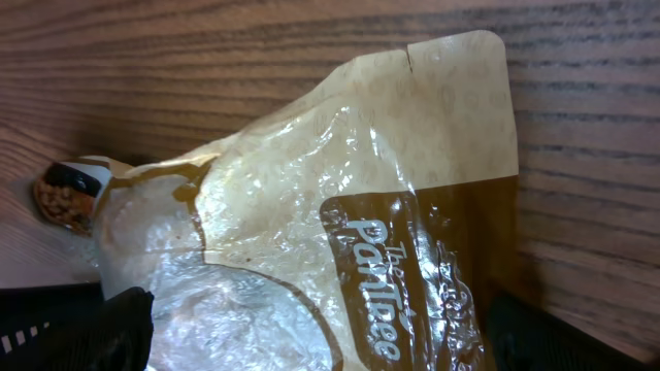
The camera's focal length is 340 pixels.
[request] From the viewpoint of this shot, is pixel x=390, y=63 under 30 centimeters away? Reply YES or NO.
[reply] YES.
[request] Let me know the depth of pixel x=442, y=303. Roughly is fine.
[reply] 12 centimeters.
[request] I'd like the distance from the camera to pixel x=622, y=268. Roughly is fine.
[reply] 10 centimeters.
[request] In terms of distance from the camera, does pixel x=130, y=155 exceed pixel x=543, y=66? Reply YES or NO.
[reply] YES.
